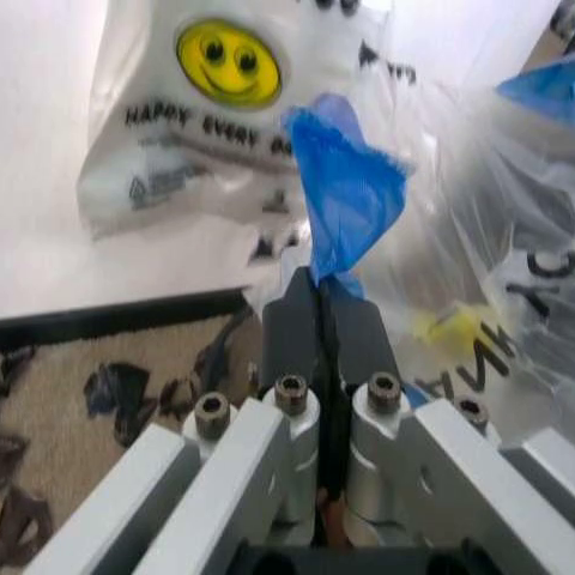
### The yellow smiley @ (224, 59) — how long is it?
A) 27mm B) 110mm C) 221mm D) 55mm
B

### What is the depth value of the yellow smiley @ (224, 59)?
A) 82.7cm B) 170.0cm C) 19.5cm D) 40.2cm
D

